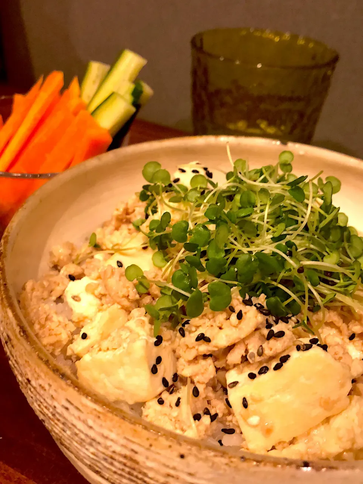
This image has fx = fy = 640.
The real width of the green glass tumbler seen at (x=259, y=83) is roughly 7.6cm.
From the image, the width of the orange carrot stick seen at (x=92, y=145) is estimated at 1.2cm.
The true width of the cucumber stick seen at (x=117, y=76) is 1.4cm.
